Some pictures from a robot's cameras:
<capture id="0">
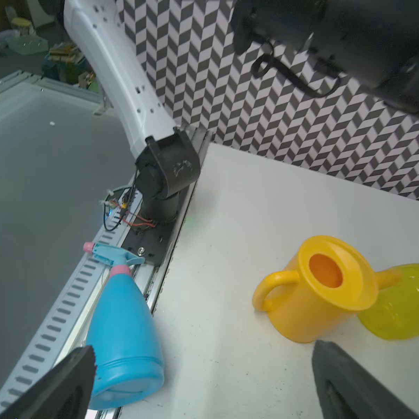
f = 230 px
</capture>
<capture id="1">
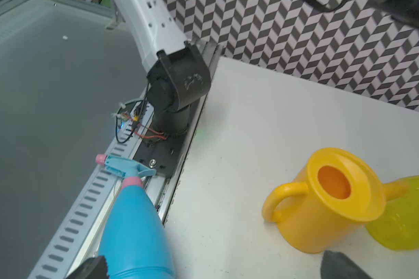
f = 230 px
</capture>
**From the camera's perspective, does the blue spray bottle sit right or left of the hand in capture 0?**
Left

